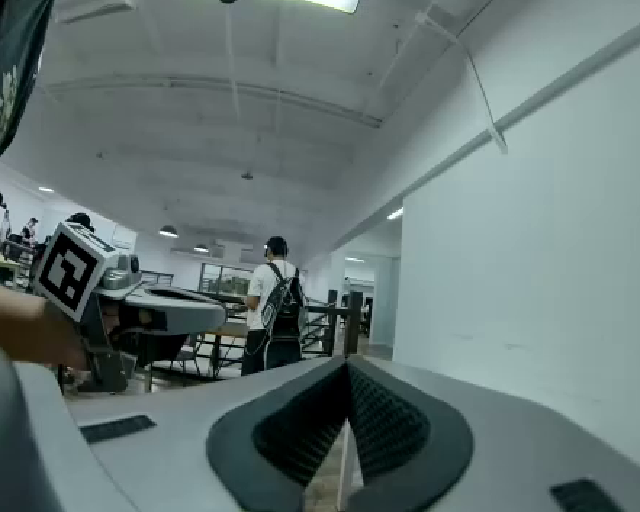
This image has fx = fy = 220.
Need depth of point (383, 183) from the camera. I need it in feet.
Answer: Approx. 7.4 ft
Say the depth of point (404, 138). I need it in feet.
Answer: Approx. 6.2 ft
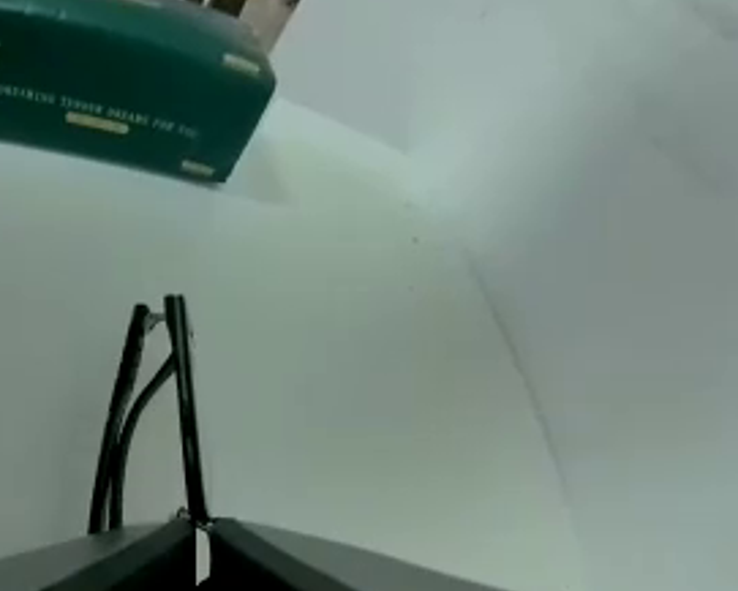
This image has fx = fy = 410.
Need depth of point (347, 344) from the camera. I need it in feet.
Answer: Approx. 0.7 ft
Say the depth of point (559, 377). I need it in feet.
Answer: Approx. 1.0 ft
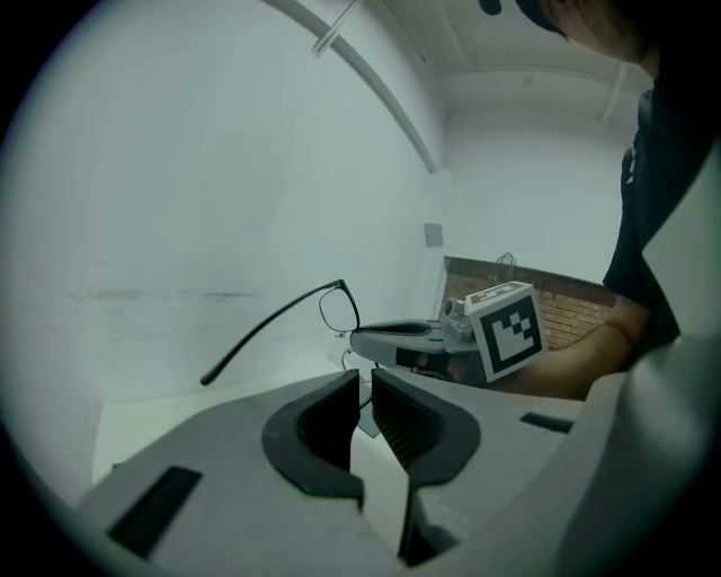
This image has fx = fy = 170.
Need depth of point (356, 271) from the camera. I need it in feet.
Answer: Approx. 2.6 ft
Say the depth of point (443, 292). I need it in feet.
Answer: Approx. 5.1 ft
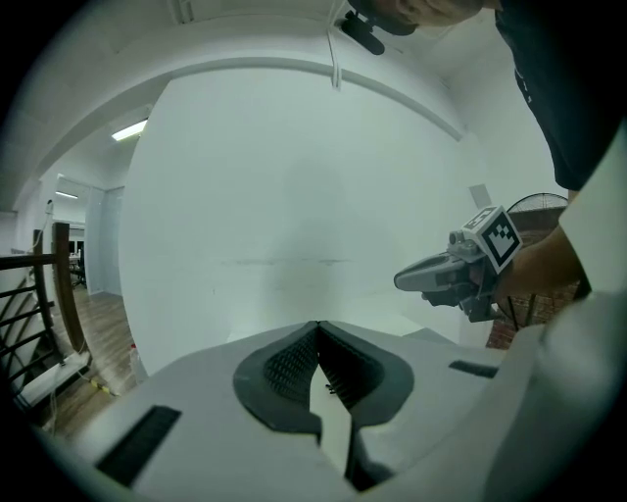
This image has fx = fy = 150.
Need depth of point (409, 202) from the camera. I need it in feet.
Answer: Approx. 2.3 ft
Say the depth of point (194, 301). I need it in feet.
Answer: Approx. 1.5 ft
